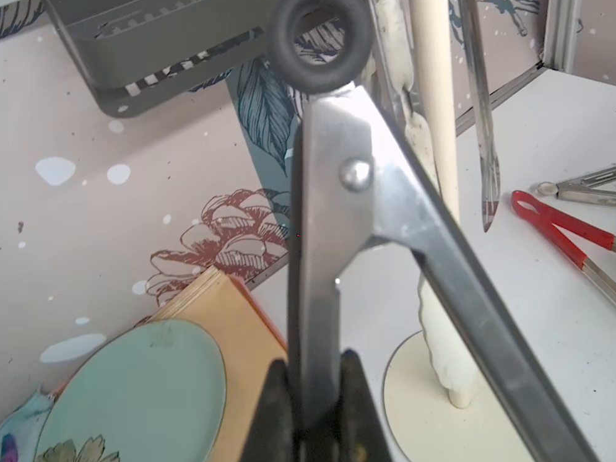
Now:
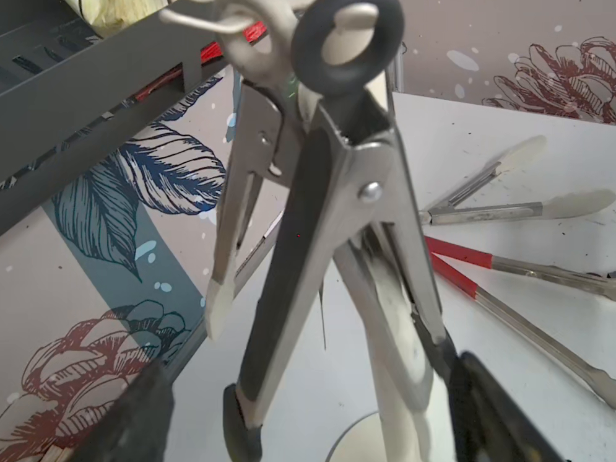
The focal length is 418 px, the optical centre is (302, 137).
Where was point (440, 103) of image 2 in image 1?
[611, 90]
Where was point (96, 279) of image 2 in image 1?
[256, 162]
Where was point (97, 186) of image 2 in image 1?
[267, 93]
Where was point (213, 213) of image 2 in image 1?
hidden
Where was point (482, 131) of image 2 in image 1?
out of view
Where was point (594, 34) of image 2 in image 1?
out of view
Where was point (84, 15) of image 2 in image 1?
out of view
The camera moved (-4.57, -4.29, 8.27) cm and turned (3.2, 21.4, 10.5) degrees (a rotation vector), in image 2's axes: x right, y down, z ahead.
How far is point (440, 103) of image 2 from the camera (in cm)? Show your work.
Match in image 1: (611, 90)
Lens distortion: small
Without the rotation = (611, 90) rotated by (-3.2, -21.4, -10.5) degrees = (405, 86)
Disparity in x = 405 - 440 = -35 px
Pixels from centre = 405 - 302 = 103 px
Depth = (focal length * move right - pixels from centre * move ahead) / disparity = (418 * (-4.57) - 103 * 8.27) / (-35) = (-1910.26 - 851.81) / (-35) = -2762.07 / (-35) = 78.9 cm
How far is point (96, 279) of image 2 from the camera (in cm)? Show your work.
Match in image 1: (256, 162)
Lens distortion: small, but non-square pixels can throw off triangulation
Depth by eye ≈ 42.2 cm
